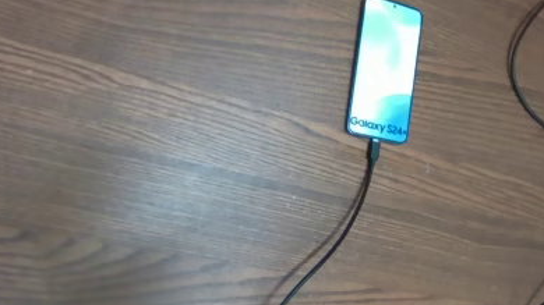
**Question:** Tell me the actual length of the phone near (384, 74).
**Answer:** 154 millimeters

